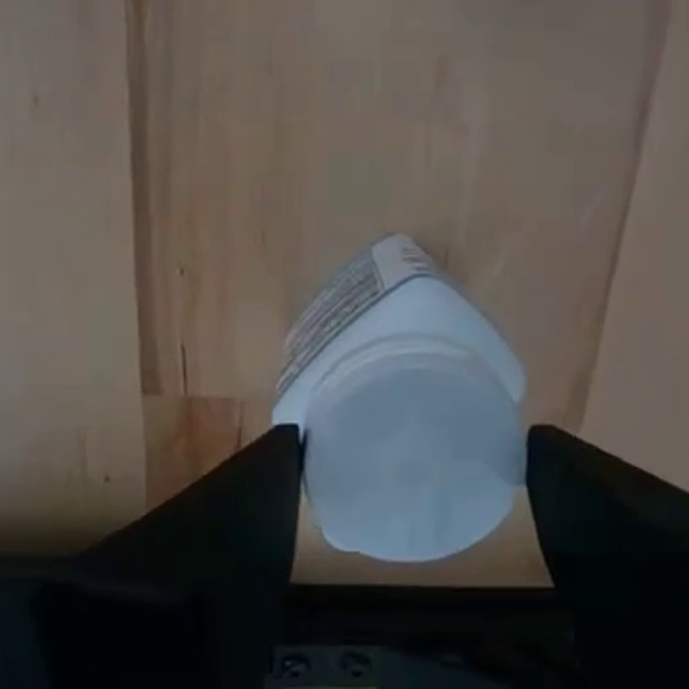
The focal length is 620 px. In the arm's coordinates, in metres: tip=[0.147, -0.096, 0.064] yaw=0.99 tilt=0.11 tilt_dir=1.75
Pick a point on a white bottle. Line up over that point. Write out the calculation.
White bottle: at (404, 425)
Spot straight below the gripper: (421, 458)
Gap right in the picture ≈ -0.003 m
Gap up in the picture ≈ 0.009 m
Picture right, in the arm's axes = (cos(yaw), sin(yaw)) = (cos(0.99), sin(0.99)) = (0.549, 0.836)
Picture up, in the arm's axes = (-sin(yaw), cos(yaw)) = (-0.836, 0.549)
Move = gap right × picture right + gap up × picture up = -0.003 × (0.549, 0.836) + 0.009 × (-0.836, 0.549) = (-0.009, 0.002) m
Target = tip + move = (0.147, -0.096) + (-0.009, 0.002) = (0.138, -0.094) m
Length of the move = √((-0.009)² + 0.002²) = 0.009 m
Lined up before moving (within 0.02 m)? 0.009 < 0.02, so yes
